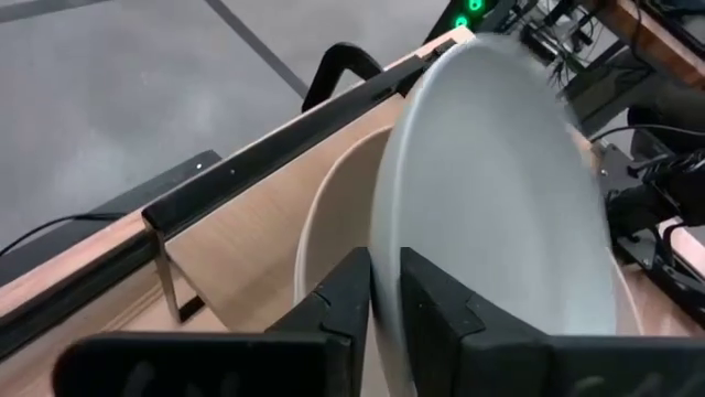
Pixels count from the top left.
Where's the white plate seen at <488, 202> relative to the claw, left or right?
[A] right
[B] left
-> [A]
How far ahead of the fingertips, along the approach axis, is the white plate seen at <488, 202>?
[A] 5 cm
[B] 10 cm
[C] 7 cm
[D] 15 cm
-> [C]
